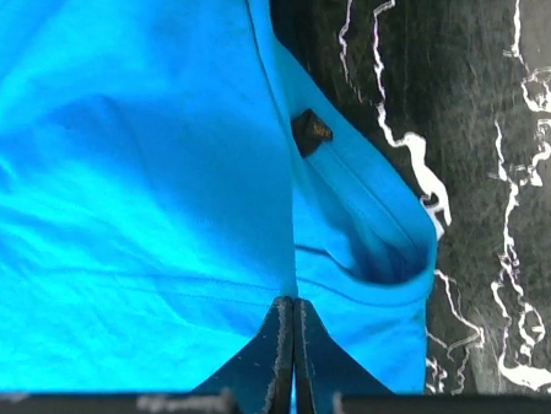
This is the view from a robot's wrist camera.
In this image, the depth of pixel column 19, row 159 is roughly 20 cm.
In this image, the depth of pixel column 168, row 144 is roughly 18 cm.
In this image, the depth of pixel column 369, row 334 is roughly 24 cm.
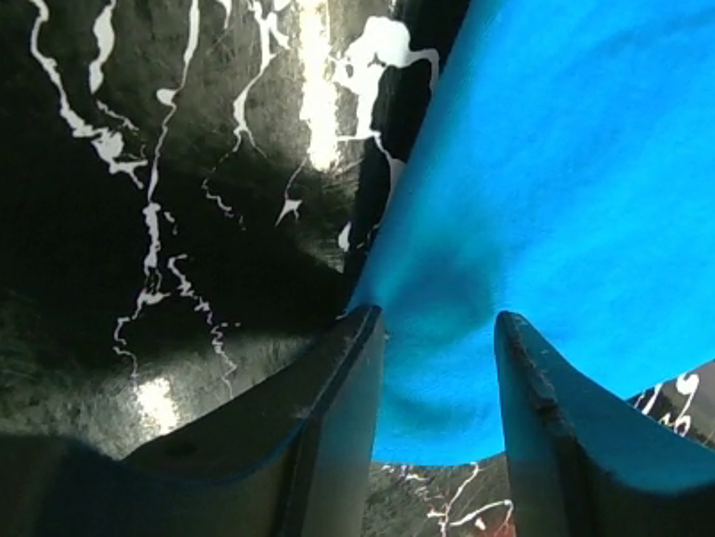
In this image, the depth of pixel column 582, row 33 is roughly 13 cm.
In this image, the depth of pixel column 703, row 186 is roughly 19 cm.
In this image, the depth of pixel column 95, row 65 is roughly 10 cm.
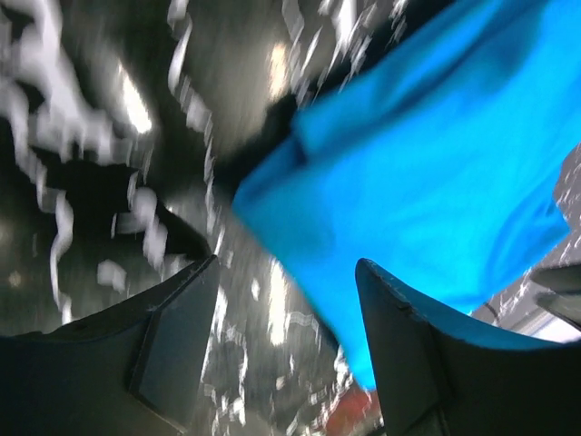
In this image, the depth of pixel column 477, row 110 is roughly 15 cm.
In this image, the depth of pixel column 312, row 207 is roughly 15 cm.
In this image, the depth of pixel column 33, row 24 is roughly 9 cm.
